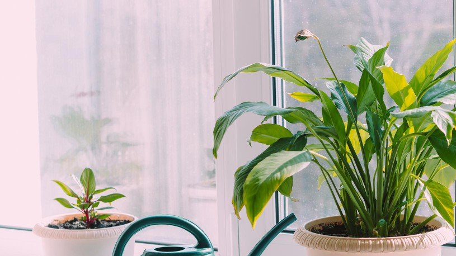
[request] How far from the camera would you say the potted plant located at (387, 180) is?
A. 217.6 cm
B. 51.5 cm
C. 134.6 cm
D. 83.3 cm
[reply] C
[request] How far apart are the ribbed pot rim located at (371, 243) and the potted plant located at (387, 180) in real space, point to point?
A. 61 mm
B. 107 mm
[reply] B
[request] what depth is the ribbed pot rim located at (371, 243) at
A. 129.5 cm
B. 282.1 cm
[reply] A
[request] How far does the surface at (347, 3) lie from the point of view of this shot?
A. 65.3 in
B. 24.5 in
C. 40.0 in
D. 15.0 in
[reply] A
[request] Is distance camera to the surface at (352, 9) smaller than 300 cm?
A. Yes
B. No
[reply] A
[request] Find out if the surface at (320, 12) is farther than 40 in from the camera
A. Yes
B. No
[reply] A
